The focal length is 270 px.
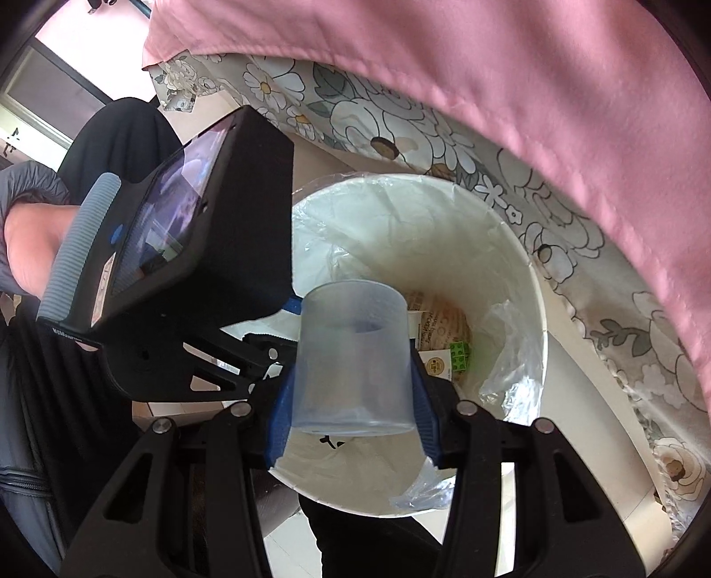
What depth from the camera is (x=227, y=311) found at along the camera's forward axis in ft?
0.206

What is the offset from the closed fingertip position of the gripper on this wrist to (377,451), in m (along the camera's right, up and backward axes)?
(0.021, -0.106, -0.085)

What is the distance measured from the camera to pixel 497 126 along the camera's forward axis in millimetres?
64

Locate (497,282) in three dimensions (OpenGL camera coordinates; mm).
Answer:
(119, 8, -202)

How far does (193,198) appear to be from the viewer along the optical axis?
0.202 feet

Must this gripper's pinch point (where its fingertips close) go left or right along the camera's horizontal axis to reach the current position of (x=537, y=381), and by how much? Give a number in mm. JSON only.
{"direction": "right", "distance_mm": 88}

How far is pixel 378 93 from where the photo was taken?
5.57 inches

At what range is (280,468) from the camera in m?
0.169

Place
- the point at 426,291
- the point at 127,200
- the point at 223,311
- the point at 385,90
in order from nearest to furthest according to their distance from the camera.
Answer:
the point at 223,311 → the point at 127,200 → the point at 385,90 → the point at 426,291

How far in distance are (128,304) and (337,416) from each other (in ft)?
0.234

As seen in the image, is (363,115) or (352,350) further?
(363,115)

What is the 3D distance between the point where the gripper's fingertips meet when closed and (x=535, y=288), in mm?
119

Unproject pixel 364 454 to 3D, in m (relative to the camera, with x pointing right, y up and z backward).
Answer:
(0.011, -0.144, -0.210)

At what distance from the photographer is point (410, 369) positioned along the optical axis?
9.9 centimetres

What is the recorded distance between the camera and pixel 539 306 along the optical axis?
137 mm

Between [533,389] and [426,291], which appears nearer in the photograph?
[533,389]

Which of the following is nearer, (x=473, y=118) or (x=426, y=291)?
(x=473, y=118)

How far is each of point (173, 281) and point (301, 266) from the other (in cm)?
21.2

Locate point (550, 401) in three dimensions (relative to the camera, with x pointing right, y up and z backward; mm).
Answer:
(344, -192, -352)

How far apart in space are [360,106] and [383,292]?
143 millimetres

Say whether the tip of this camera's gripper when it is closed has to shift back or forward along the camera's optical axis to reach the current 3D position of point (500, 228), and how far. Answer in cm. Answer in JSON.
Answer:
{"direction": "forward", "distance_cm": 3.2}

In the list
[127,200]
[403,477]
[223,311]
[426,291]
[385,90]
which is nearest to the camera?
[223,311]

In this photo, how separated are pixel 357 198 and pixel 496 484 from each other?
21.1 cm

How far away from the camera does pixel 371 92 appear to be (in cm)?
14.5

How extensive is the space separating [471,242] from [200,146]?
0.675ft

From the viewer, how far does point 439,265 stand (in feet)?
0.993

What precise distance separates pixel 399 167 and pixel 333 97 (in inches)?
3.43
